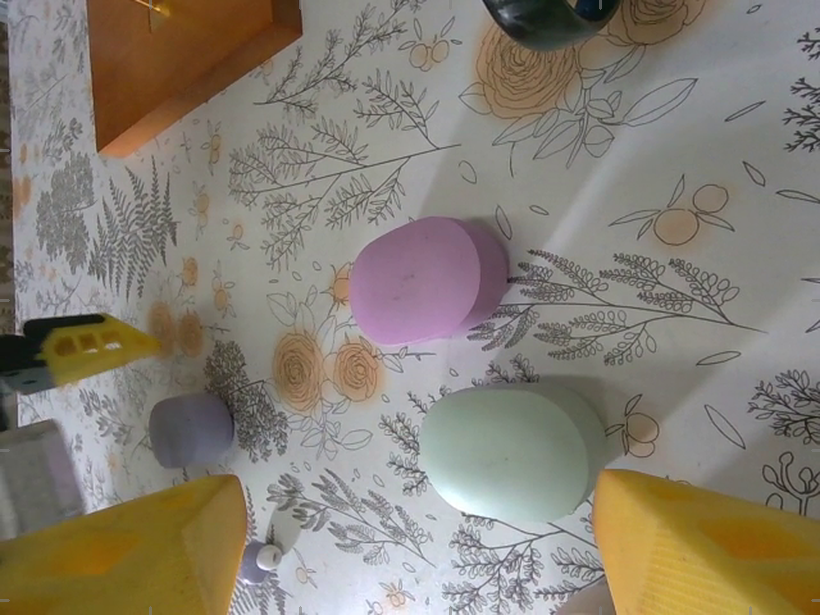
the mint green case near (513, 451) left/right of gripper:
Right.
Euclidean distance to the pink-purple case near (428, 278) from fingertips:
8.5 cm.
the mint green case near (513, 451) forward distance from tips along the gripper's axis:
4.8 cm.
